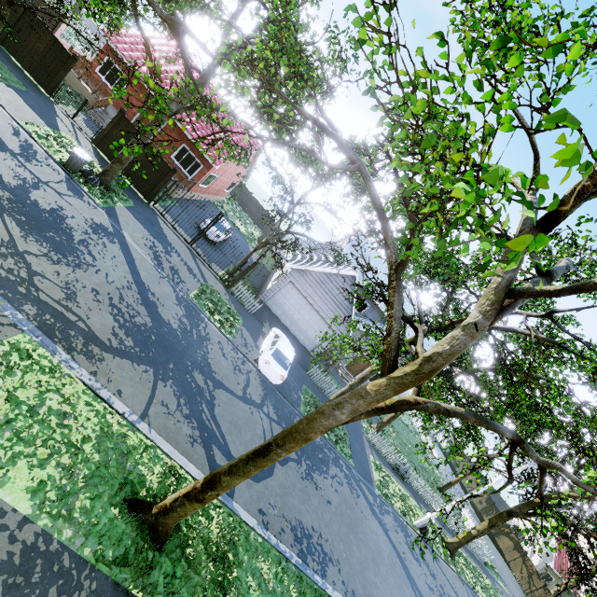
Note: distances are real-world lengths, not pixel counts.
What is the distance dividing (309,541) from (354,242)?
24.4 metres

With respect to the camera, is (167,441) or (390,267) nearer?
(390,267)

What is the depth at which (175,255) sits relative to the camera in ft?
52.2

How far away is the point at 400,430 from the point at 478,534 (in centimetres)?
1142

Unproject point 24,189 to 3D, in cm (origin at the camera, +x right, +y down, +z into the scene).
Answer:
(-936, -371, 1020)

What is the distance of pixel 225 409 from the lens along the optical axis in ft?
36.8

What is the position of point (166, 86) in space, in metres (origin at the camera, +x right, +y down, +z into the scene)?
(-9.22, -14.82, 20.84)

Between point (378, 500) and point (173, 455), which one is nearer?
point (173, 455)

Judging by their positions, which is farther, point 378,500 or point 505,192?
point 378,500

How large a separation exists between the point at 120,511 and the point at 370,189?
28.2 ft

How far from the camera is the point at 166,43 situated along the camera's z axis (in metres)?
22.5

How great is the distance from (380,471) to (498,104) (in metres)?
21.5

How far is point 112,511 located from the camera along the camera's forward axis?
6.17 metres

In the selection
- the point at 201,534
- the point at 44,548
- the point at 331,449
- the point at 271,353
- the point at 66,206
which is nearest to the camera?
the point at 44,548

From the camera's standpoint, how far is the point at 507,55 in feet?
18.8

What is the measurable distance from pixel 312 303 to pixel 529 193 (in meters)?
14.6

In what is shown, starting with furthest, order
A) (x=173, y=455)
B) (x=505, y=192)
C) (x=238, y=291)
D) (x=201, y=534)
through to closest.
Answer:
(x=238, y=291) → (x=173, y=455) → (x=201, y=534) → (x=505, y=192)

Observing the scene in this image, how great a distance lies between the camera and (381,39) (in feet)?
10.1

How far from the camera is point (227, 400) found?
11641 mm

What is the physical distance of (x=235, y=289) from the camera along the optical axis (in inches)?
759

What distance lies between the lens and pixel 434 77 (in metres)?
2.55

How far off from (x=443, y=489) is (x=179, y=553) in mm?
28844

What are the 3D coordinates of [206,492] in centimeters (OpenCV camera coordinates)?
(-188, 398, 611)
